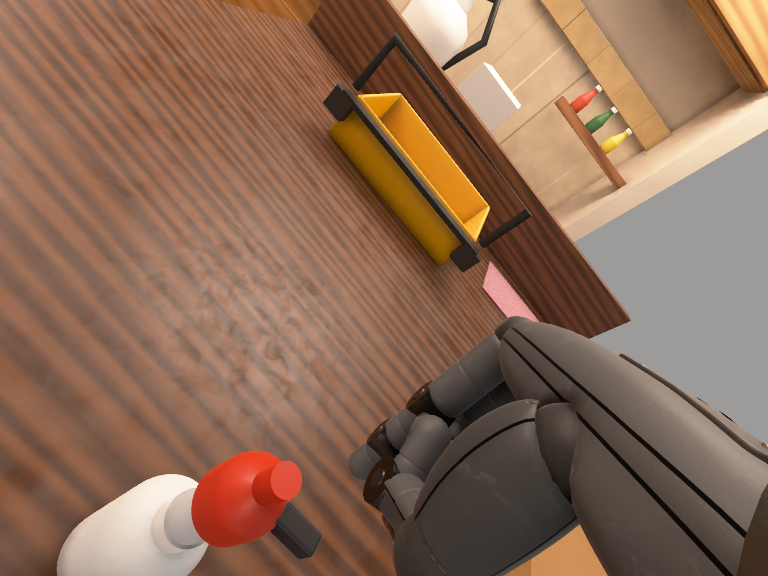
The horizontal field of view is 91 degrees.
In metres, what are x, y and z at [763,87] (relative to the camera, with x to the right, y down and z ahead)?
(1.664, -0.879, 1.661)

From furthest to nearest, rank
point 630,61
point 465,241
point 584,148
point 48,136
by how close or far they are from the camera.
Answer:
point 584,148
point 630,61
point 465,241
point 48,136

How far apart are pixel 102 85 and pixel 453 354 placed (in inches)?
31.96

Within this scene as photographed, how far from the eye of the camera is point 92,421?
0.363m

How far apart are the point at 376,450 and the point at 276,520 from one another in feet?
0.288

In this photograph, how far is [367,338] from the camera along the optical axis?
27.68 inches

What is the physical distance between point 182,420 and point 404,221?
0.764 meters

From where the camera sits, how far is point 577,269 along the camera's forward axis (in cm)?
137.3

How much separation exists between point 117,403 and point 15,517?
4.26 inches

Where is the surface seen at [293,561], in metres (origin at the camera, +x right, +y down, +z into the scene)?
(-0.101, 0.306, 0.424)

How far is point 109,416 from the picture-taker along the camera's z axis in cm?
37.4

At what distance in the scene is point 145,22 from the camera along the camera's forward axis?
71.6cm

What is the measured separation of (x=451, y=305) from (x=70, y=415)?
0.810m

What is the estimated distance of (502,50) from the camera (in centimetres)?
220.0

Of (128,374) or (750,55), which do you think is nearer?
(128,374)

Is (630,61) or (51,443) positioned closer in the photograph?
(51,443)

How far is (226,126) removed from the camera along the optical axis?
2.389 ft

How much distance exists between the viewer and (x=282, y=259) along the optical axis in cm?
65.2

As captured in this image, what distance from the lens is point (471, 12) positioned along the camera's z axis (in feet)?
7.122

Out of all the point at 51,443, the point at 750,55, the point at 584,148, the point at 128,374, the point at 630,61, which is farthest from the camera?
the point at 584,148

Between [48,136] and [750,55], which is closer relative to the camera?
[48,136]

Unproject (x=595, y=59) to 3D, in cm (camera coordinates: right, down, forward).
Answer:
(113.1, -122.2, 202.6)

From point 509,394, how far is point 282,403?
0.442 metres
